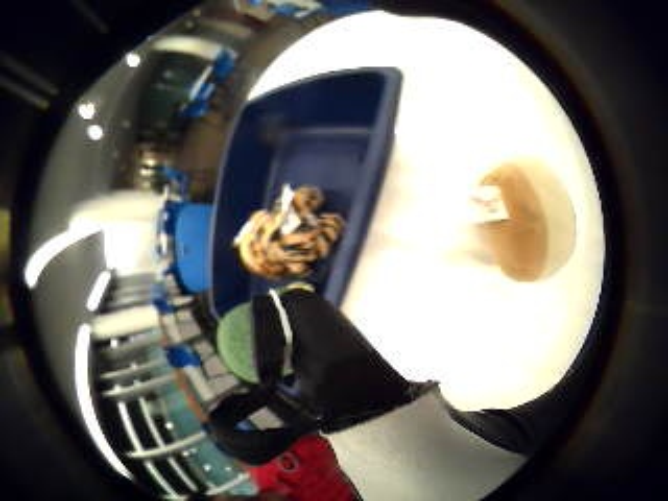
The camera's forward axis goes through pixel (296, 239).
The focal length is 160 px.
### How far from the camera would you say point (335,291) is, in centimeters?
roughly 14.2 centimeters

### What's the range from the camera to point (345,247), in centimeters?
roughly 13.6 centimeters

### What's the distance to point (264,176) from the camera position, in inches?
roughly 11.1 inches

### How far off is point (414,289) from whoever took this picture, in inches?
roughly 6.9 inches

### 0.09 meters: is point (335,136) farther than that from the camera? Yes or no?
yes

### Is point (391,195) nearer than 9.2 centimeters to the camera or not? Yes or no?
no

